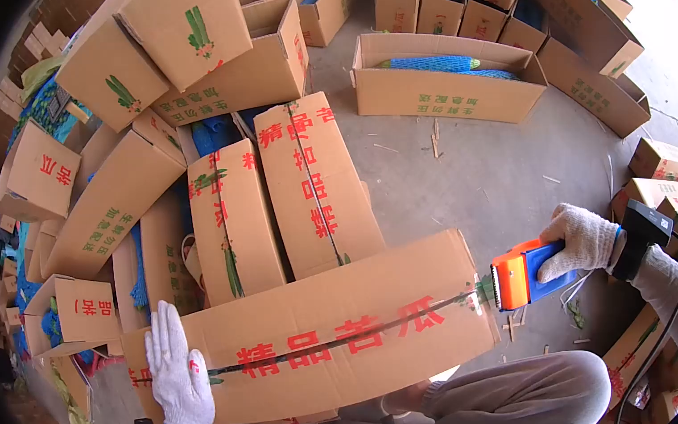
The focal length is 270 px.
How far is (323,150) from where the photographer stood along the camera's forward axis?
476 mm

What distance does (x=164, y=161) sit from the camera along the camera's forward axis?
1.655 feet

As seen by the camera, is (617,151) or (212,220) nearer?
(212,220)

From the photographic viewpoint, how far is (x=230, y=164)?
19.02 inches

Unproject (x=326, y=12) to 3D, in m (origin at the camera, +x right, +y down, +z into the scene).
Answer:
(-0.073, -0.695, 0.773)

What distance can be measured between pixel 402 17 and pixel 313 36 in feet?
1.067

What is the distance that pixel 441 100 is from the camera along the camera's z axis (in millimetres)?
675

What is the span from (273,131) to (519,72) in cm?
74.1

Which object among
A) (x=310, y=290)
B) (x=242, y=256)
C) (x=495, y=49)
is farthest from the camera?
(x=495, y=49)

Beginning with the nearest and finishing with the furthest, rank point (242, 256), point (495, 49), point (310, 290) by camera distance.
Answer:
point (310, 290), point (242, 256), point (495, 49)

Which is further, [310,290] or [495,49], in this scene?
[495,49]

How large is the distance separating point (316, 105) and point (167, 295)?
555mm

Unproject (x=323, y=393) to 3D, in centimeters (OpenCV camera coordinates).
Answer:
(-2.3, 19.3, 24.8)

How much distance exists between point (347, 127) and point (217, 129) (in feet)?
1.232

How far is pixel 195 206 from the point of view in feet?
1.556

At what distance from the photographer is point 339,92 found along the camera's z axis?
2.733ft

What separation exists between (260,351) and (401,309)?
0.521ft

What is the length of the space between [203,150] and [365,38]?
0.544 m

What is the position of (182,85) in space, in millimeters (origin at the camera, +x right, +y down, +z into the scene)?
(-269, -210, 369)

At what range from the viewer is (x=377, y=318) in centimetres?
26.0

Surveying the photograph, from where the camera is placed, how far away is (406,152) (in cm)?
74.5

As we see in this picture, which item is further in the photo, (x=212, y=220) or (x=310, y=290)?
(x=212, y=220)

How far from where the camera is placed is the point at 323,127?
49.2cm
